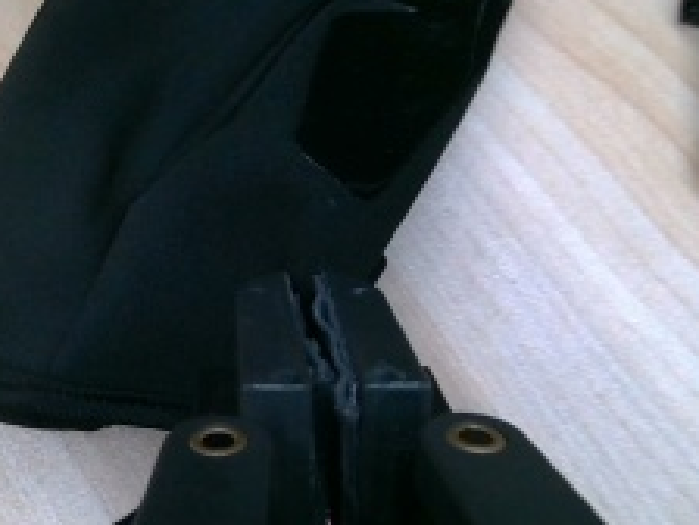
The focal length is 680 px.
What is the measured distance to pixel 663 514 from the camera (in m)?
0.143

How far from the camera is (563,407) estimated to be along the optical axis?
5.74 inches

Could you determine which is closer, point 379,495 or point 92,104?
point 379,495

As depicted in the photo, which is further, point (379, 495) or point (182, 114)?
point (182, 114)

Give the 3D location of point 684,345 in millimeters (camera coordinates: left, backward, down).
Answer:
(-69, -153, 17)

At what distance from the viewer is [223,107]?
0.145 meters

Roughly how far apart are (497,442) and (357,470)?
0.049 ft

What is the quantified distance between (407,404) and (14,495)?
93 mm

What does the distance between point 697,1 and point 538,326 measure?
86 millimetres

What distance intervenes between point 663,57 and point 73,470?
160 millimetres

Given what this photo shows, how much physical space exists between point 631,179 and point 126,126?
4.39 inches

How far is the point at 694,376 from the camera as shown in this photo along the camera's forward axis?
152 millimetres

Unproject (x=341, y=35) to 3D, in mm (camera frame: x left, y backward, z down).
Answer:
(2, -149, -49)

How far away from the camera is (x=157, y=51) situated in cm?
14.6

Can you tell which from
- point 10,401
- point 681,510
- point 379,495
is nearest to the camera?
point 379,495

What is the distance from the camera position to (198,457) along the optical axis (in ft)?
0.214

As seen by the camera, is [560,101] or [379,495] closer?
[379,495]

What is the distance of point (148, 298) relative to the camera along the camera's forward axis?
0.118 meters

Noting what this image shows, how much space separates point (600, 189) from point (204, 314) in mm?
93

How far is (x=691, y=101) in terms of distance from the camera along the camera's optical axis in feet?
0.552

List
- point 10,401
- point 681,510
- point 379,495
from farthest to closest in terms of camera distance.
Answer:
point 681,510 → point 10,401 → point 379,495

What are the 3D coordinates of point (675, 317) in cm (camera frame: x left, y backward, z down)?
(-6.8, -15.4, 1.2)

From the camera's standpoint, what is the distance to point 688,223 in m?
0.160
